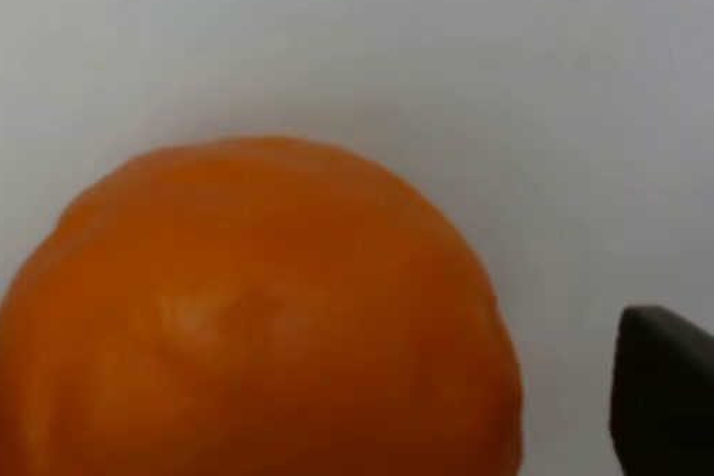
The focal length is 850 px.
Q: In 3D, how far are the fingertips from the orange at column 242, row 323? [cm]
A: 4.0
